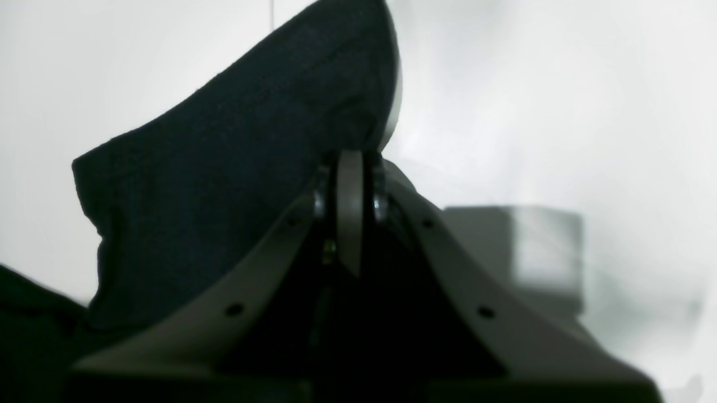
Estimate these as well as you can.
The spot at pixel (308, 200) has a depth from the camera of 0.094 metres.
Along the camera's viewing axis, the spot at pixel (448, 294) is 0.061 metres out.
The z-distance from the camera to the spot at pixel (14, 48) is 0.185 metres.
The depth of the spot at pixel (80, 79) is 0.178 metres.
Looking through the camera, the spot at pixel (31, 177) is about 0.192 metres away.
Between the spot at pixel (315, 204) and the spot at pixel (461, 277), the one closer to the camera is the spot at pixel (461, 277).
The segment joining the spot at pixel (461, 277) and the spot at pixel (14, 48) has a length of 0.286 metres.
